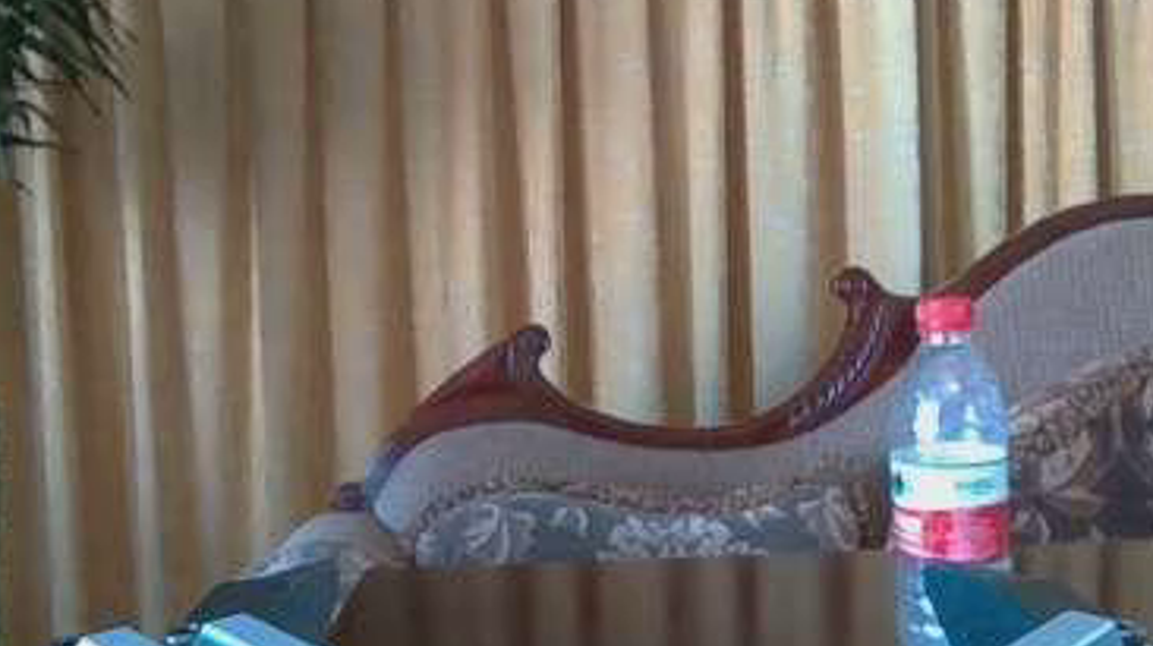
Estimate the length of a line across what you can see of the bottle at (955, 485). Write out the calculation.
Physical size ≈ 6.1 cm
Edges: (893, 485), (1006, 485)
Apparent size = 1006 - 893 = 113 px
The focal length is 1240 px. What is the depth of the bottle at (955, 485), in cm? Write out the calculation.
Distance = focal length * physical size / apparent size = 1240 * 6.1 / 113 = 66.9 cm
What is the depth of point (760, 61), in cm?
260.9
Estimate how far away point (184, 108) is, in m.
2.607
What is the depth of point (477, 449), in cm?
204.1
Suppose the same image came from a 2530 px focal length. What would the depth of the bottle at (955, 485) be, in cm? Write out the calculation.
Distance = focal length * physical size / apparent size = 2530 * 6.1 / 113 = 136.6 cm
